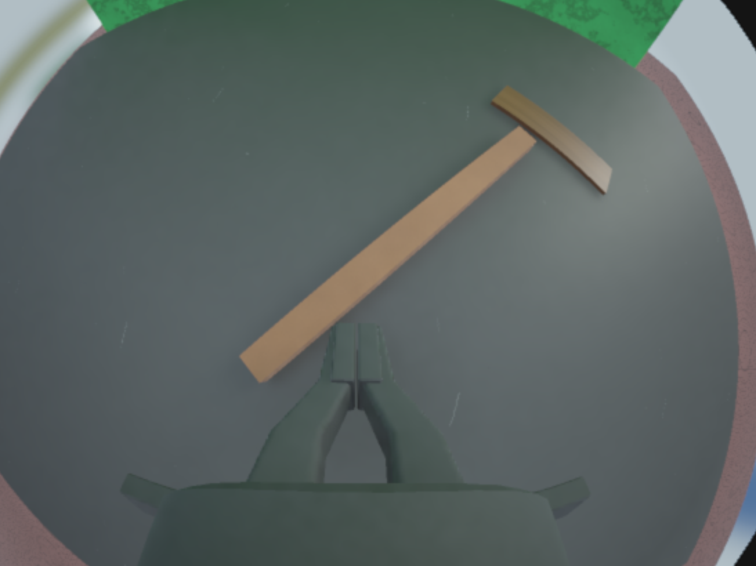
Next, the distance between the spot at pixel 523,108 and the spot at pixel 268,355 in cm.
23.3 centimeters.
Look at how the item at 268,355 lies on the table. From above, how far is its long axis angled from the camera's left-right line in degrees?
42 deg.
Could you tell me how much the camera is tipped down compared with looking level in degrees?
75 deg.
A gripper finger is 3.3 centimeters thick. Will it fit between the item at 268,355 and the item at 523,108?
No.
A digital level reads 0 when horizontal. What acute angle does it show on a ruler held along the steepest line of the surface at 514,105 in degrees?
1 deg.
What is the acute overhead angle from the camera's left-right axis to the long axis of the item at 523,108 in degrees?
39 deg.
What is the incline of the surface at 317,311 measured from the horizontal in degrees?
0 deg.
